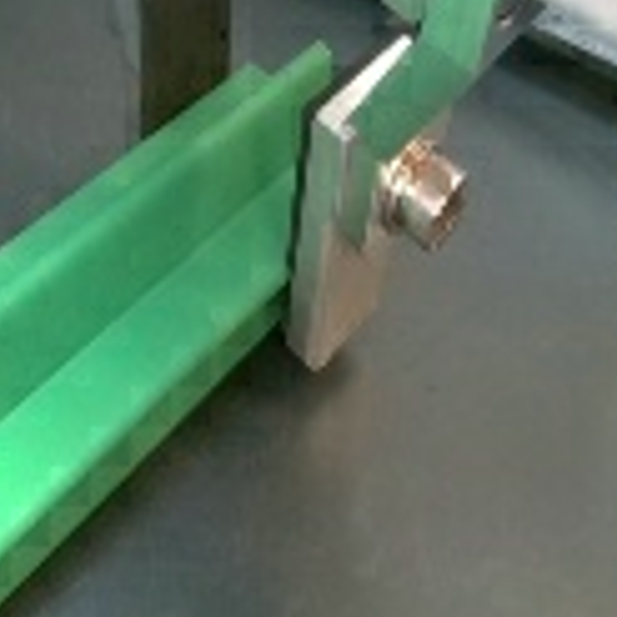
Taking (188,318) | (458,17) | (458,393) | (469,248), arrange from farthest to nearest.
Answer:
(469,248), (458,393), (188,318), (458,17)

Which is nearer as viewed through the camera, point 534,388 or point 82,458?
point 82,458

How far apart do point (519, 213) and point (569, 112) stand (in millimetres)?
36

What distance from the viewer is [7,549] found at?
106mm

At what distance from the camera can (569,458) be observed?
148 millimetres

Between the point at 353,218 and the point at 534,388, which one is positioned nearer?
the point at 353,218

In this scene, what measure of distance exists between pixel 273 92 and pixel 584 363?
72 millimetres

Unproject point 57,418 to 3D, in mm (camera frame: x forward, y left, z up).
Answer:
(116, 38, -13)

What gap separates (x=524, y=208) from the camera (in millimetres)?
184

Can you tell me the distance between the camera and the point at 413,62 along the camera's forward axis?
11.9 cm

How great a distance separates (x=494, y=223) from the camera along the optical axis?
0.179 metres

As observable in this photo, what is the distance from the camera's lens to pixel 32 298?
0.114m

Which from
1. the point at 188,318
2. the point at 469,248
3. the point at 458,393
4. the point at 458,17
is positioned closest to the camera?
the point at 458,17

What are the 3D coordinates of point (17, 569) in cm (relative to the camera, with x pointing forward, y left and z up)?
(11.0, 4.3, -2.9)

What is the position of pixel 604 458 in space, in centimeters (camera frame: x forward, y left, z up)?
(14.9, -5.3, -2.1)

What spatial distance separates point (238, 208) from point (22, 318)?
4.6cm

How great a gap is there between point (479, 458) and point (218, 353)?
0.049 m

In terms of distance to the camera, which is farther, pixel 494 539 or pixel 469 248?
pixel 469 248

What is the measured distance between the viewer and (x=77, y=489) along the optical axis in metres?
0.114

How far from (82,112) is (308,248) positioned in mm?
75

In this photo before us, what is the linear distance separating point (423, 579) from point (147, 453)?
0.048 metres

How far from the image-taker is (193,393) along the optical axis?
0.430 feet

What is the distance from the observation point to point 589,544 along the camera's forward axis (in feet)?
0.454
